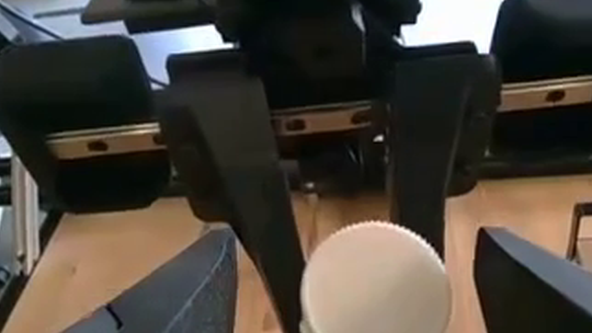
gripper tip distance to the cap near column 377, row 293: 0.01 metres
